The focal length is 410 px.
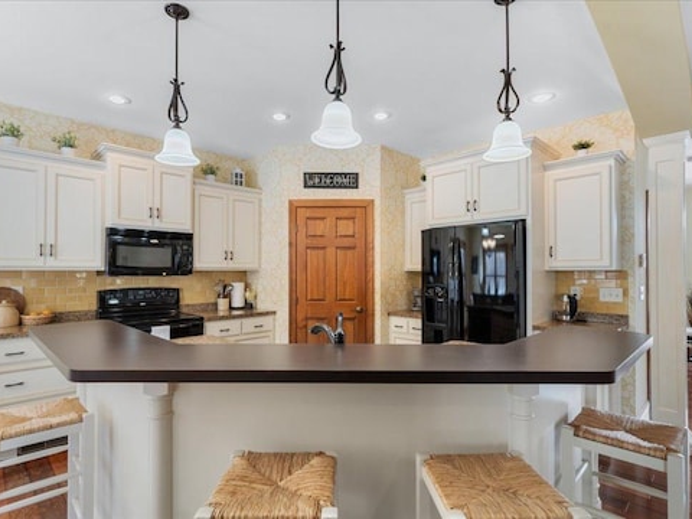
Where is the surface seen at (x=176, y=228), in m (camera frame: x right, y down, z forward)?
(-1.60, -0.29, 3.82)

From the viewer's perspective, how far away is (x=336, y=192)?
4.25 meters

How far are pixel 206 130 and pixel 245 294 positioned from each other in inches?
69.9

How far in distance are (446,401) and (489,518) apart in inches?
18.4

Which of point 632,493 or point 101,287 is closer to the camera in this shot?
point 632,493

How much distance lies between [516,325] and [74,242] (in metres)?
3.58

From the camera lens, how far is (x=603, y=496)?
2303mm

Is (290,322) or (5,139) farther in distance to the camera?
(290,322)

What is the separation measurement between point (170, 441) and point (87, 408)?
67 cm

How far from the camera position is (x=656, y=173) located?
2.95 metres

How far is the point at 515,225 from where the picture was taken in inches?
126

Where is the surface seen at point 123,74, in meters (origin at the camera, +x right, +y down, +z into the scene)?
(-1.51, -1.25, 2.74)

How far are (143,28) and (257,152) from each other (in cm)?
224

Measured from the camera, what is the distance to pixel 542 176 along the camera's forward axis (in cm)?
335

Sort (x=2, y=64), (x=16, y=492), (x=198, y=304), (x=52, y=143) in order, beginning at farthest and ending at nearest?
1. (x=198, y=304)
2. (x=52, y=143)
3. (x=2, y=64)
4. (x=16, y=492)

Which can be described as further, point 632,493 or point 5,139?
point 5,139

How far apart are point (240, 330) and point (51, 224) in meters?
1.83

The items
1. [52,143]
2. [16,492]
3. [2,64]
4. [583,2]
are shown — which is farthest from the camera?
[52,143]

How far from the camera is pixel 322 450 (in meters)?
1.49

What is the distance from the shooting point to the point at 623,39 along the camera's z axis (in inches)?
84.5

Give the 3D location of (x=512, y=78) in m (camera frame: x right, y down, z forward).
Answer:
(1.14, -1.24, 2.79)

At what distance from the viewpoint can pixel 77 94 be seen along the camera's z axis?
304 centimetres

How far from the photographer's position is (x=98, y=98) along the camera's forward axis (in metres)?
3.11
